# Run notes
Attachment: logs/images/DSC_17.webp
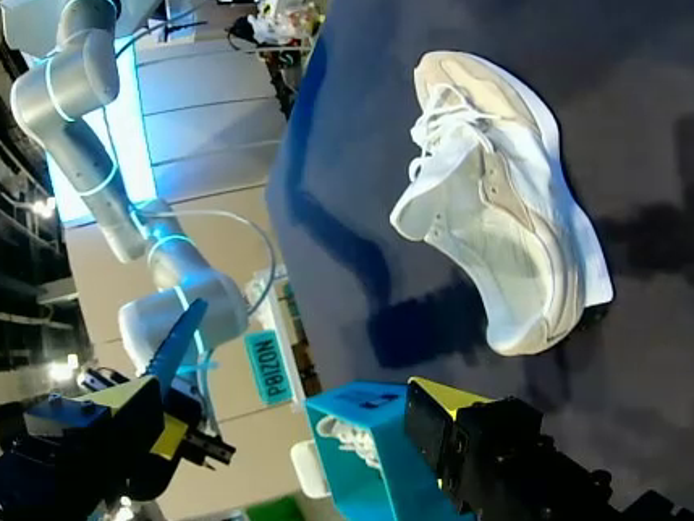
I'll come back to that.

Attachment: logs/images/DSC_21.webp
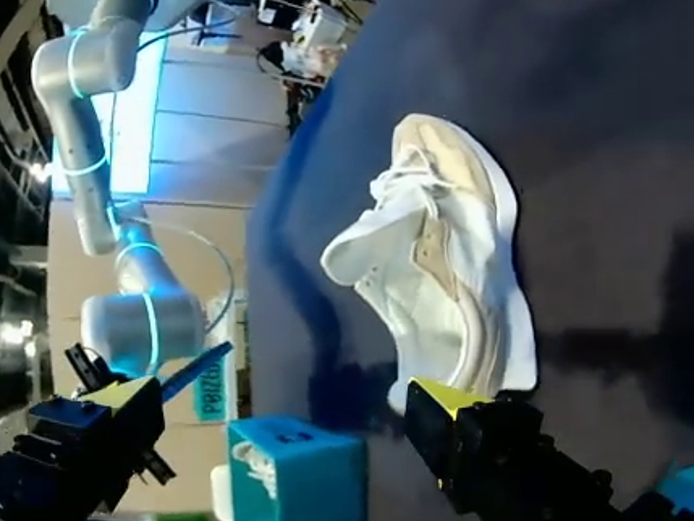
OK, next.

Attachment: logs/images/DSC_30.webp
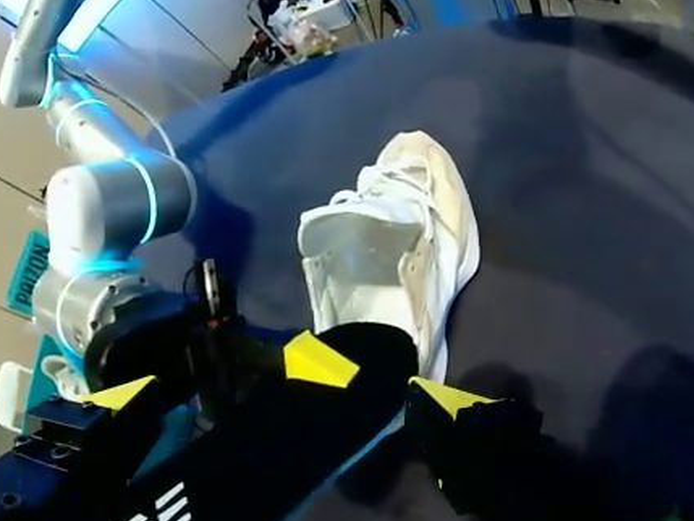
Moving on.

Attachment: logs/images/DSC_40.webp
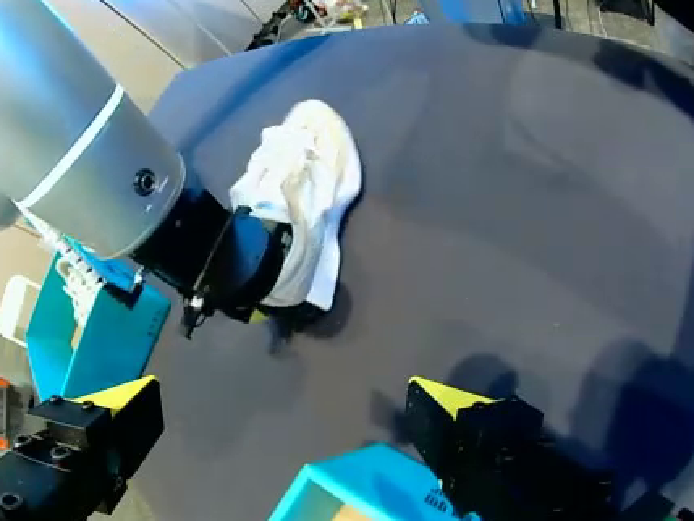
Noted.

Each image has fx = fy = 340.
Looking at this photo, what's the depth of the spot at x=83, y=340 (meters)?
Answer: 0.39
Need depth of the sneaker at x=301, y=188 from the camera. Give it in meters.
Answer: 0.35
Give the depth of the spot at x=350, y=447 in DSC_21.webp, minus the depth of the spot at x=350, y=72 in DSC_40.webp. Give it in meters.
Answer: -0.10
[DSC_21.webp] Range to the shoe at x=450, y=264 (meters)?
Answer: 0.24
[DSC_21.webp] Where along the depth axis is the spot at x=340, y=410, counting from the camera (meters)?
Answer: 0.53
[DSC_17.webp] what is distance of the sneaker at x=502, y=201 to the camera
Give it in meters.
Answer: 0.21
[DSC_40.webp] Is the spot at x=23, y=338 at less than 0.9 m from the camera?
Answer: No
